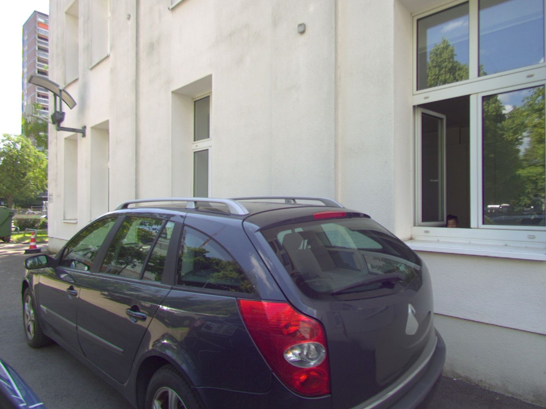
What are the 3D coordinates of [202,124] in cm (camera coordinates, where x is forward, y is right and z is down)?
(639, -128, -142)

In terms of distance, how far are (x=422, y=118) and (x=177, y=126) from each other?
4030 mm

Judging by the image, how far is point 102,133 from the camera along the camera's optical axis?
8.67 m

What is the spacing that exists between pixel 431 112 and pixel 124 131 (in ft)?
18.9

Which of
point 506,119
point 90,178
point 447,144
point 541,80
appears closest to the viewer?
point 541,80

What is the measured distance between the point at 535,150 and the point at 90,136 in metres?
9.67

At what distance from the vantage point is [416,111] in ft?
11.2

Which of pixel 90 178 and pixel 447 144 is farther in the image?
pixel 90 178

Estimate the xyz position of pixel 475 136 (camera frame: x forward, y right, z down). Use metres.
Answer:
(3.01, 1.79, -0.58)

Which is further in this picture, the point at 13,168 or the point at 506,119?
the point at 13,168

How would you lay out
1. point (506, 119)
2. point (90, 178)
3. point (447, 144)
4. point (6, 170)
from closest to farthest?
point (447, 144), point (506, 119), point (90, 178), point (6, 170)

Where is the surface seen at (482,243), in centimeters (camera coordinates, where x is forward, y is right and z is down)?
(299, 182, 34)

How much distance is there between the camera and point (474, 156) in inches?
117

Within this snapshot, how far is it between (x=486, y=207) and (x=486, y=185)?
19cm

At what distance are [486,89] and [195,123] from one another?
15.0 feet

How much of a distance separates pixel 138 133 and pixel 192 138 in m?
1.22

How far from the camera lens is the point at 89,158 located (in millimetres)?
8609

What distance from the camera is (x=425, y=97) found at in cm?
339

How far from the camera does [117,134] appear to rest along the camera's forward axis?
23.4ft

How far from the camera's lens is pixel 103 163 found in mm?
8701

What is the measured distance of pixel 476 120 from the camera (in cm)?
302

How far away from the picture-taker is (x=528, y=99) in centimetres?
574

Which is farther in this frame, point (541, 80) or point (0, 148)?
point (0, 148)
